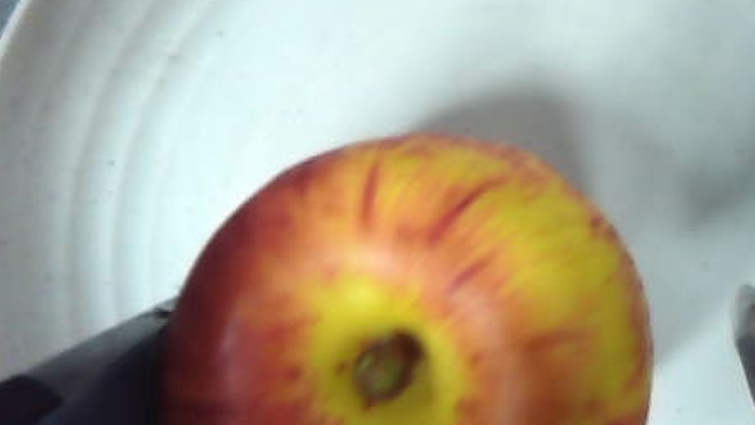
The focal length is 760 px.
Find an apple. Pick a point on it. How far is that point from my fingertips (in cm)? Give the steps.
Where the fingertips would meet: at (477, 308), depth ≈ 13.4 cm
Apple: at (405, 351), depth ≈ 9.4 cm
Forward = object depth − fingertip depth = 9.4 − 13.4 = -4.0 cm
Right of the fingertips ≈ -0.9 cm
Down from the fingertips ≈ -0.2 cm
Straight-line distance = √(forward² + right² + down²) = √((-4.0)² + (-0.9)² + (-0.2)²) = 4.1 cm
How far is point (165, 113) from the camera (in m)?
0.149
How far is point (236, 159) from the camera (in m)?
0.152
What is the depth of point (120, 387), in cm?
10.0
